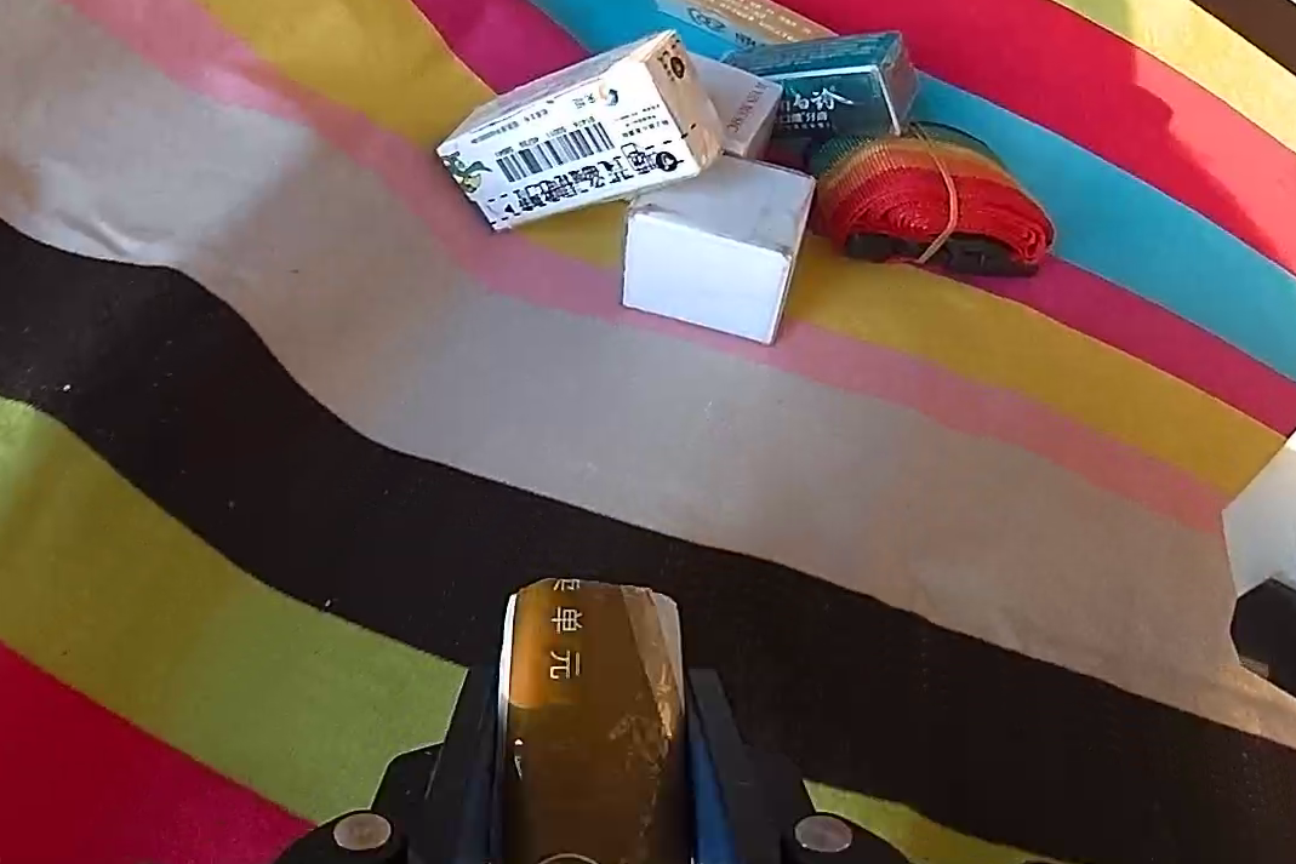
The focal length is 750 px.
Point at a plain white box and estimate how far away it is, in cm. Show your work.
Location: (715, 251)
Edge pixels: (627, 217), (795, 262)
Span in the image = sqrt((795 - 627)^2 + (262 - 217)^2) = 174 px
Actual span ≈ 4.2 cm
Depth = focal length * actual span / span in the image = 750 * 4.2 / 174 = 18.1 cm
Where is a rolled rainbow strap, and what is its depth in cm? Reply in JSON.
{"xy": [934, 202], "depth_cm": 19.2}
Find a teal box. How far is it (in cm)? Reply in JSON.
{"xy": [831, 81], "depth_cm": 19.2}
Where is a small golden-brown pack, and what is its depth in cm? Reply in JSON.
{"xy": [588, 748], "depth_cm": 9.7}
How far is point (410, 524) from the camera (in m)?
0.162
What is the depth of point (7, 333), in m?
0.131
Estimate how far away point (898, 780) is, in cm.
13.0
